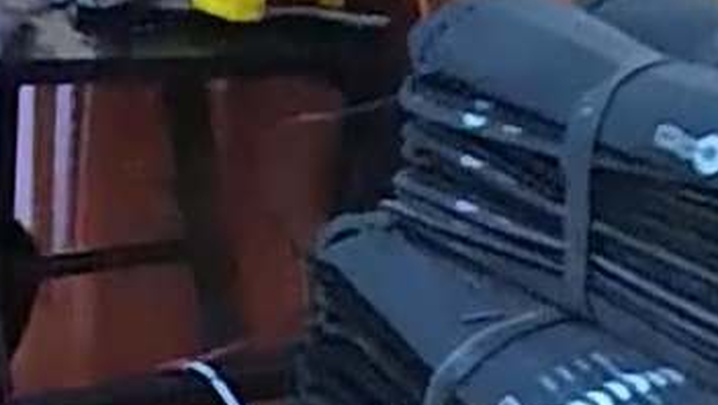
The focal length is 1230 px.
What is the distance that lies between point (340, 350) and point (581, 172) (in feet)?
0.47

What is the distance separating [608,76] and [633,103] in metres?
0.02

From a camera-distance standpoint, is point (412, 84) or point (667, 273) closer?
point (667, 273)

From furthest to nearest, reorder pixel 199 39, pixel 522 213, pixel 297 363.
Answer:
pixel 199 39, pixel 297 363, pixel 522 213

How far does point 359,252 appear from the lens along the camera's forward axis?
0.55 metres

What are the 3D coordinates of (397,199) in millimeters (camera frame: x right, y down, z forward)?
(18, -1, 555)

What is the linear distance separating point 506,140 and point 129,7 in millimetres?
347

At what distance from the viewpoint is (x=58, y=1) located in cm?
77.5

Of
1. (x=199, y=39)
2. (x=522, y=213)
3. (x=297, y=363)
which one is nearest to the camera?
(x=522, y=213)

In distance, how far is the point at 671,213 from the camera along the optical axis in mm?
442

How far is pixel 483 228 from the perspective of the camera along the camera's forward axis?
0.52m

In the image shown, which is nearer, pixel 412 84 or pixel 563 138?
pixel 563 138

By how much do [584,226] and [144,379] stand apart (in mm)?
446

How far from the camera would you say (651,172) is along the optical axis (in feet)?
1.47

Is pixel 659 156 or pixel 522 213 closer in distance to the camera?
pixel 659 156

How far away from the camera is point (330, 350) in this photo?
557mm

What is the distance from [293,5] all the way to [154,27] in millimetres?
94

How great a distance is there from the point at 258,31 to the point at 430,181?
0.29 meters

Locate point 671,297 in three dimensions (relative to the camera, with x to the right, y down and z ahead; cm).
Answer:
(11.4, 3.5, 45.1)

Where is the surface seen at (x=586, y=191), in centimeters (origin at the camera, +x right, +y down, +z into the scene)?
(8.8, -0.4, 47.8)

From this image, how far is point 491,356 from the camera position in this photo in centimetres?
48.1

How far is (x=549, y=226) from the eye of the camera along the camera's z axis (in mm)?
493

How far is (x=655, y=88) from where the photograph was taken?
47.3 cm
